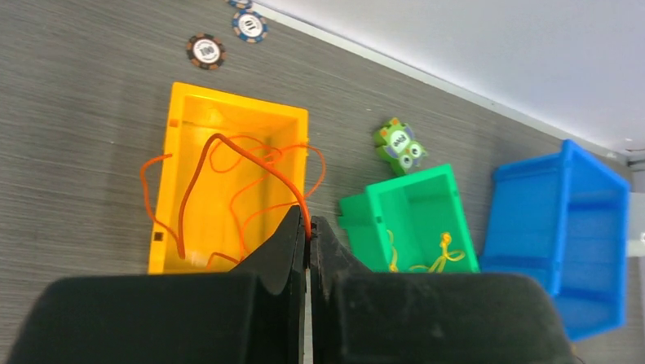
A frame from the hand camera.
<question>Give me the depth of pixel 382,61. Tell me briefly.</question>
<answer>Looks like 19.1 inches.</answer>
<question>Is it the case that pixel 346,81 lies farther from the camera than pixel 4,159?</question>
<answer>Yes</answer>
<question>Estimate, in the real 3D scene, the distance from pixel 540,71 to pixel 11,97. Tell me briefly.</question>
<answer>About 24.4 inches apart.</answer>
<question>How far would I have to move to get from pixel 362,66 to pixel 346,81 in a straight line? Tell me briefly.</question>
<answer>roughly 1.4 inches</answer>
